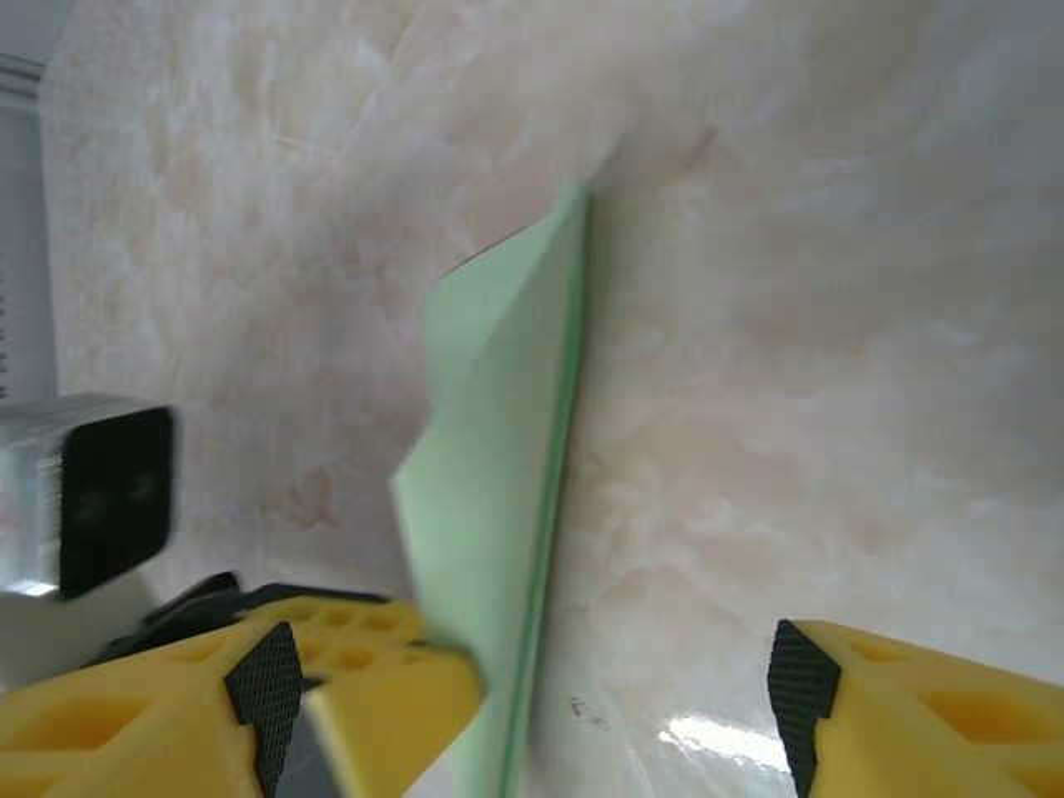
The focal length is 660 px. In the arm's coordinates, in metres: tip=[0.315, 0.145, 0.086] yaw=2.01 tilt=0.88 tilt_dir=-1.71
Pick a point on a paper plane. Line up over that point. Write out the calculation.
Paper plane: at (499, 482)
Going straight down, the gripper lands at: (772, 559)
Offset right in the picture ≈ -0.057 m
Offset up in the picture ≈ 0.015 m
Picture right, in the arm's axes = (cos(yaw), sin(yaw)) = (cos(2.01), sin(2.01)) = (-0.425, 0.905)
Picture up, in the arm's axes = (-sin(yaw), cos(yaw)) = (-0.905, -0.425)
Move = offset right * picture right + offset up * picture up = -0.057 * (-0.425, 0.905) + 0.015 * (-0.905, -0.425) = (0.011, -0.058) m
Goal = tip + move = (0.315, 0.145) + (0.011, -0.058) = (0.326, 0.087) m
Length of the move = sqrt(0.011^2 + (-0.058)^2) = 0.059 m
Lined up before the move (within 0.02 m)? 0.059 >= 0.02, so no
